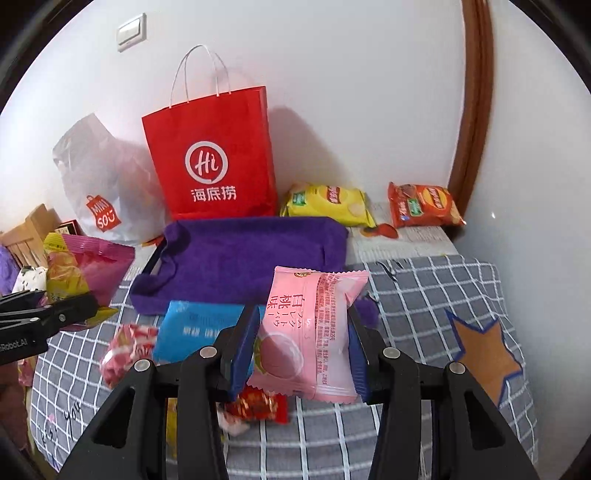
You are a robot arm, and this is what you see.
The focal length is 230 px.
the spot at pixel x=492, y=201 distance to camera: 38.0 cm
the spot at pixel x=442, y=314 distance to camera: 28.9 cm
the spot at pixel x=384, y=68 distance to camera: 32.3 cm
